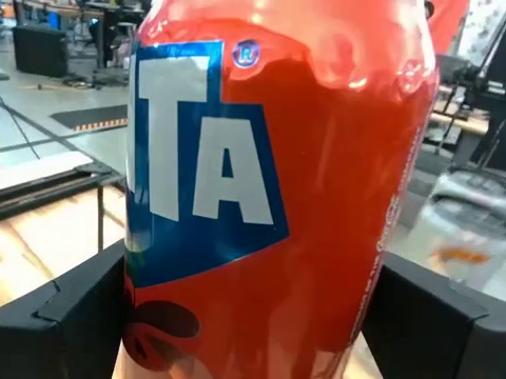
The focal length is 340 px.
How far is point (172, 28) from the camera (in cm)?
6.1
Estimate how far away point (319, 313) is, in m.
0.068
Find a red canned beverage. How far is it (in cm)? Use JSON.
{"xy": [284, 85], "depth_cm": 5.4}
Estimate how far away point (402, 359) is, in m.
0.077
